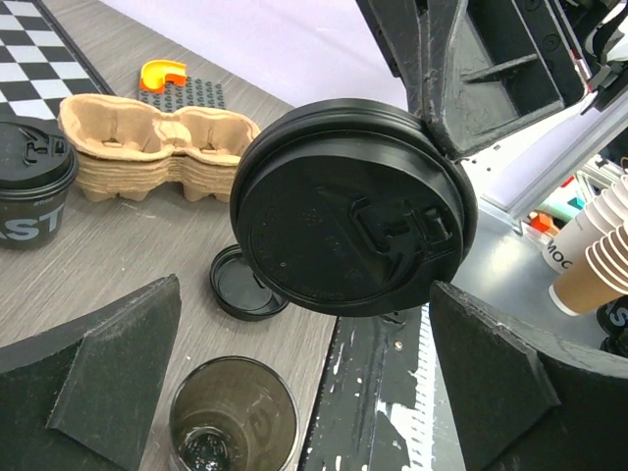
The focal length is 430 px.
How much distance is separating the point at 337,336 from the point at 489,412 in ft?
1.259

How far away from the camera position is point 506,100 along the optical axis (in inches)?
6.79

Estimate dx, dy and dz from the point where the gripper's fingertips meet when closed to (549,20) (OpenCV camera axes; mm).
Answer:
(98, -105, 21)

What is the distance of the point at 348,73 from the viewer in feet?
2.389

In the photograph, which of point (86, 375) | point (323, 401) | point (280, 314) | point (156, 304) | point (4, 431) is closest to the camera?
point (4, 431)

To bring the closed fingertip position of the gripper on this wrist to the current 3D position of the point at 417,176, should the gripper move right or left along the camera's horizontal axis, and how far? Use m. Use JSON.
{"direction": "right", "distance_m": 0.034}

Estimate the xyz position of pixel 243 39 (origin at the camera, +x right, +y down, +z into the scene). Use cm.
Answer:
(-12.2, -33.9, 73.3)

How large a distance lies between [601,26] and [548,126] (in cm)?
27.9

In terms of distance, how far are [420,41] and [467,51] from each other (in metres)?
0.020

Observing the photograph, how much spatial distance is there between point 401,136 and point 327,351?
365 mm

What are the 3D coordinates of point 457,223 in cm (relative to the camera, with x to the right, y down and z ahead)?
(4.5, -0.4, 13.2)

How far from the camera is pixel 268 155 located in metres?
0.135

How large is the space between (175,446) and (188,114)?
0.365 meters

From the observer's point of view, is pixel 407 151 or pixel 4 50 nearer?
pixel 407 151

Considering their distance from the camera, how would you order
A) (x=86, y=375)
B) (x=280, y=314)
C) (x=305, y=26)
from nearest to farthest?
(x=86, y=375)
(x=280, y=314)
(x=305, y=26)

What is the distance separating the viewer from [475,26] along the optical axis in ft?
0.586

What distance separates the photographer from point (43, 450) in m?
0.073

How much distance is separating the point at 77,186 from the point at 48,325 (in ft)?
0.555

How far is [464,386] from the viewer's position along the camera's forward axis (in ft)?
0.383

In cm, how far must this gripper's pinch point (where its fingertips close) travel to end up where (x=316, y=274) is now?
0.8

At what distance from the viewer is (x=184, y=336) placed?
402 millimetres

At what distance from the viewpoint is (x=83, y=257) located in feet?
1.347

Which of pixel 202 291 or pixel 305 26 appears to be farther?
pixel 305 26

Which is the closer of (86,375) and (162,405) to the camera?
(86,375)

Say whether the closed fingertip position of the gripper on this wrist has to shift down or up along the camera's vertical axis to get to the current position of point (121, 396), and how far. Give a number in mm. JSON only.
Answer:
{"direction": "down", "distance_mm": 21}

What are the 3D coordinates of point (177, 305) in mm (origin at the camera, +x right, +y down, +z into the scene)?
(-48, 24, 147)

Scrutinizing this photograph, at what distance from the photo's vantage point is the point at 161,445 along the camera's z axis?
0.334m
